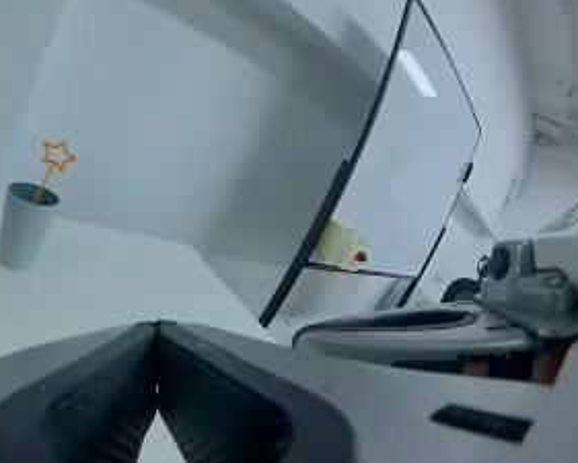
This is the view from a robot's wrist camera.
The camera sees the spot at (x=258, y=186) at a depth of 114 cm.
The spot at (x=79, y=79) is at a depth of 57 cm.
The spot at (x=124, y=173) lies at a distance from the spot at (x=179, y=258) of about 30 cm.
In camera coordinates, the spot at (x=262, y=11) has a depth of 82 cm.
